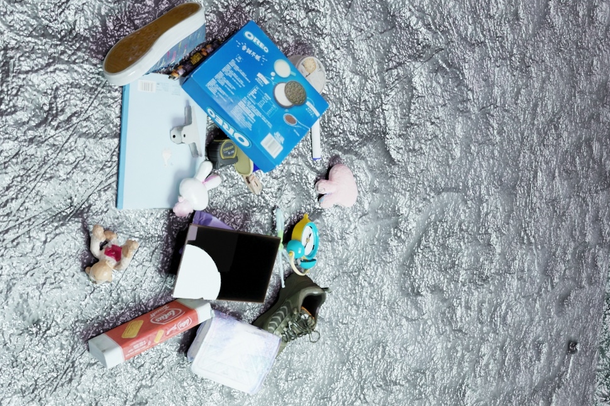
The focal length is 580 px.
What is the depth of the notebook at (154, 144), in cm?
108.1
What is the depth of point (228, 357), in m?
1.123
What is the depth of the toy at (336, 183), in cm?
135.0
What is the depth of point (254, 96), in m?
1.096
